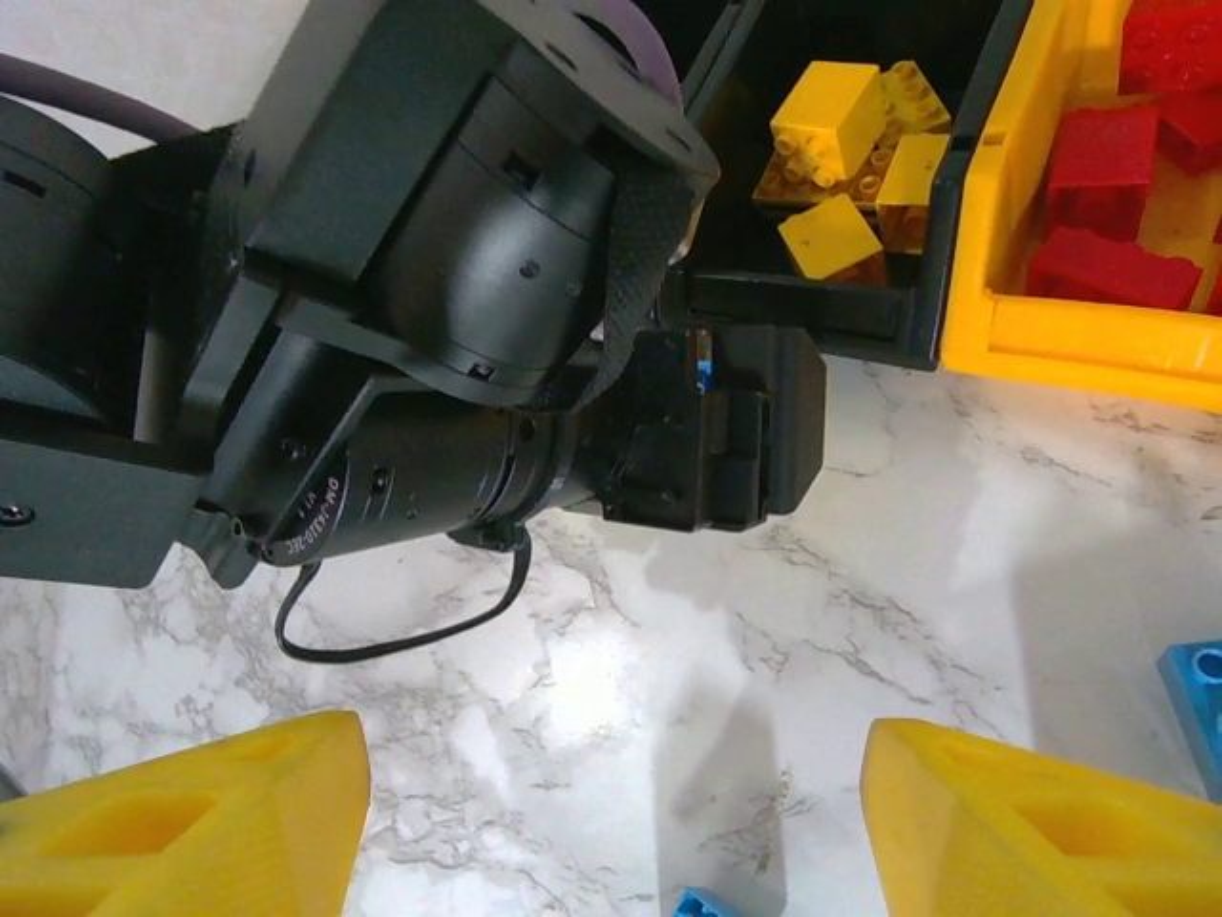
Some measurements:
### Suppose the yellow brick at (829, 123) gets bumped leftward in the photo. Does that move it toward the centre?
Yes

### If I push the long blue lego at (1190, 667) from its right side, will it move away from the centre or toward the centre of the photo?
Toward the centre

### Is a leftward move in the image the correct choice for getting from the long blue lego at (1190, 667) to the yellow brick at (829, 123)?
Yes

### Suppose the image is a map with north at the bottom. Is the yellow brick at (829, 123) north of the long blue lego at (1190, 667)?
No

